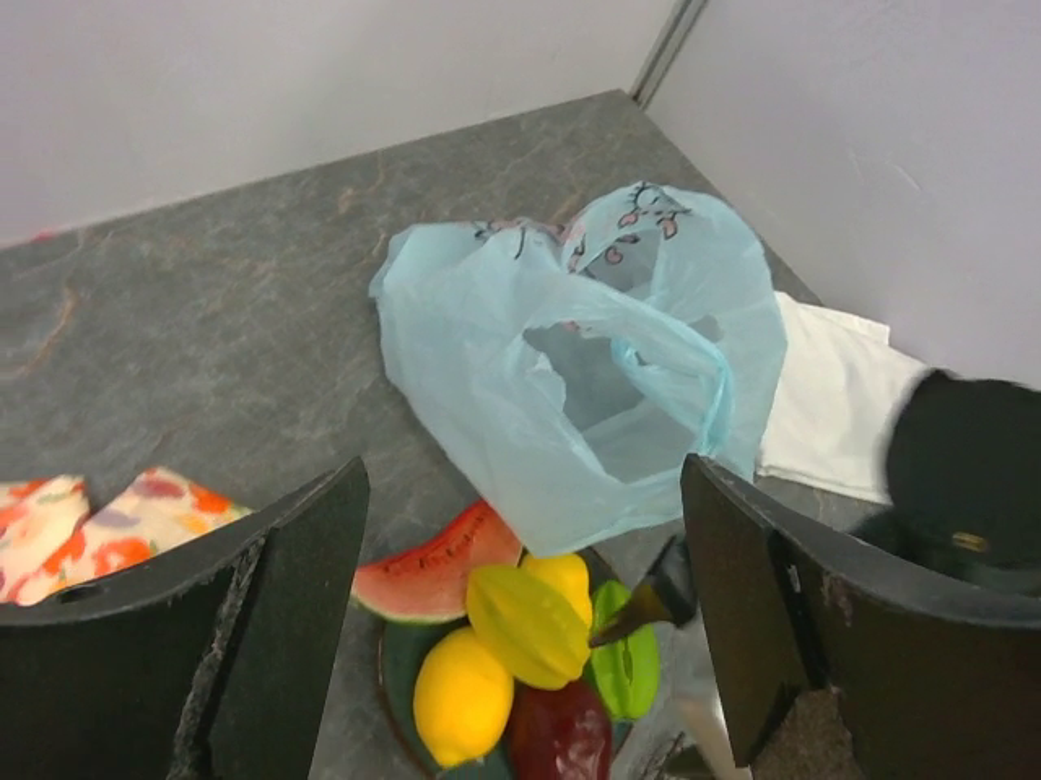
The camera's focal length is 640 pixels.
So how long's the ridged yellow fruit @ [518, 616]?
A. 0.096 m
B. 0.195 m
A.
Give me the range from the camera to the floral cloth @ [56, 545].
A. 0.214 m
B. 0.406 m
B.
Looking at the ridged yellow fruit @ [518, 616], how wide is it?
A. 0.059 m
B. 0.034 m
A.
how far is it the white cloth @ [843, 385] to the floral cloth @ [56, 545]
A. 0.766 m
B. 0.350 m
C. 1.674 m
A.
